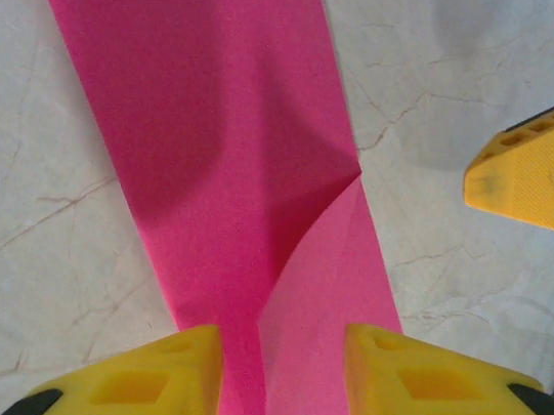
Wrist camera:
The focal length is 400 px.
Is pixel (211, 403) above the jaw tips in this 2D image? no
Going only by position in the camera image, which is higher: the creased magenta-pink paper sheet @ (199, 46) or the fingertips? the creased magenta-pink paper sheet @ (199, 46)
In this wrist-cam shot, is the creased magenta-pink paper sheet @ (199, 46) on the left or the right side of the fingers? left
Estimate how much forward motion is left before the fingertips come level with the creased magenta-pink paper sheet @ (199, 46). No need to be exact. 6 centimetres
